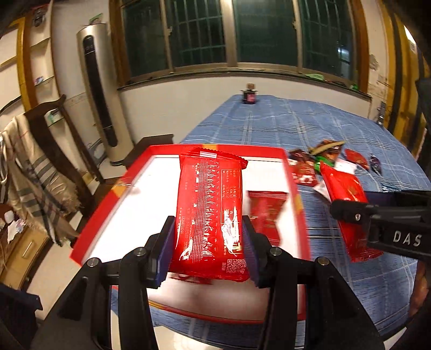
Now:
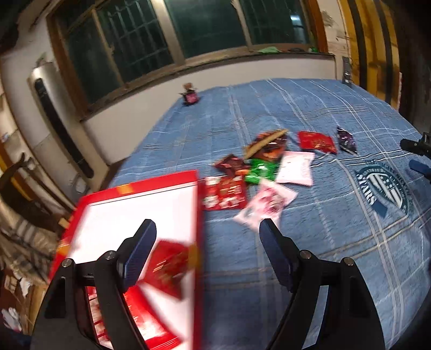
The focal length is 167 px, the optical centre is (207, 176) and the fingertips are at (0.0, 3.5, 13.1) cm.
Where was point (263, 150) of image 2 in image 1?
[327, 151]
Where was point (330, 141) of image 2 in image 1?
[366, 161]
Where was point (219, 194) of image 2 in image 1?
[297, 172]
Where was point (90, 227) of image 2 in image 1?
[152, 176]
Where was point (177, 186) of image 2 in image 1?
[261, 158]
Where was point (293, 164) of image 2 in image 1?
[343, 167]
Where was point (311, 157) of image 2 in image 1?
[354, 167]
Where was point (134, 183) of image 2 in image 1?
[220, 145]
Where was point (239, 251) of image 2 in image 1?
[315, 213]
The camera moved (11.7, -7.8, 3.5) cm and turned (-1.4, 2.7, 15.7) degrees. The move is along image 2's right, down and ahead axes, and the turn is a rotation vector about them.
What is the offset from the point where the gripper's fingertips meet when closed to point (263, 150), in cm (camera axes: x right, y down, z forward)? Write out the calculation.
Match in image 1: (327, 151)
Lens distortion: too large to triangulate
Estimated depth: about 23.8 cm
Right of the camera: about 8.4 cm
Down from the camera: about -4.0 cm
Offset = (right, down, depth) - fingertips = (8.4, -4.0, 23.8) - (0.0, 3.5, 13.1) = (8.4, -7.5, 10.7) cm
Would the fingertips close on that exact spot? no
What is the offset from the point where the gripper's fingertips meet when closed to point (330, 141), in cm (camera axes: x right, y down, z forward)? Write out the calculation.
Match in image 1: (366, 161)
Lens distortion: too large to triangulate
Estimated depth: about 23.8 cm
Right of the camera: about 22.5 cm
Down from the camera: about -6.5 cm
Offset = (right, down, depth) - fingertips = (22.5, -6.5, 23.8) - (0.0, 3.5, 13.1) = (22.5, -10.0, 10.7) cm
Would the fingertips close on that exact spot? no
